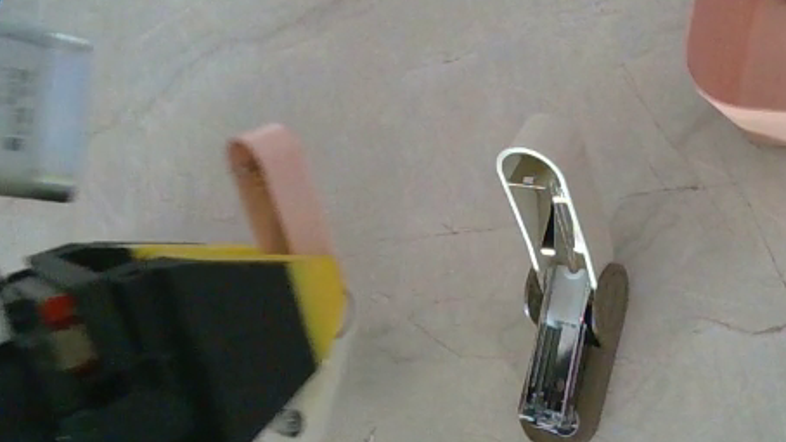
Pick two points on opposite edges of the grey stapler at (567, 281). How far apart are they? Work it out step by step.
Real size ≈ 3.4 cm
Edge pixels: (525, 285), (627, 276)
Size in the image = √((627 - 525)² + (285 - 276)²) = 102 px
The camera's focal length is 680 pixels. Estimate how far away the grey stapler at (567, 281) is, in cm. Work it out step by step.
Distance = focal length · real size / size in the image = 680 · 3.4 / 102 = 22.7 cm
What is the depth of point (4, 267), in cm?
47.8
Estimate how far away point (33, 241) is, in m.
0.46
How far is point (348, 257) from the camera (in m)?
0.31
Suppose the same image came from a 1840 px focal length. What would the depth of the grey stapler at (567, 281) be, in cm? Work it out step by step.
Distance = focal length · real size / size in the image = 1840 · 3.4 / 102 = 61.3 cm
